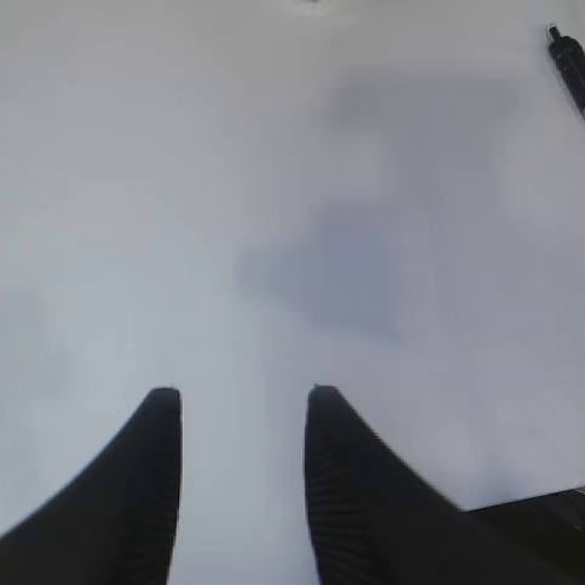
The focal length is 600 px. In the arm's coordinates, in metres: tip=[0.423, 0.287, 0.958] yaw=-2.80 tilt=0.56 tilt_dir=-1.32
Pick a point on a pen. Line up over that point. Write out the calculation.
Pen: at (567, 54)
Spot straight below the gripper: (215, 405)
Offset right in the image: about 0.194 m
Offset up in the image: about 0.196 m
Image right, in the arm's axes = (cos(yaw), sin(yaw)) = (cos(-2.80), sin(-2.80)) = (-0.942, -0.335)
Image up, in the arm's axes = (-sin(yaw), cos(yaw)) = (0.335, -0.942)
Move = offset right * image right + offset up * image up = 0.194 * (-0.942, -0.335) + 0.196 * (0.335, -0.942) = (-0.117, -0.250) m
Target = tip + move = (0.423, 0.287) + (-0.117, -0.250) = (0.306, 0.037) m
Distance to move = sqrt((-0.117)^2 + (-0.250)^2) = 0.276 m
Already lined up (within 0.02 m)? 0.276 >= 0.02, so no
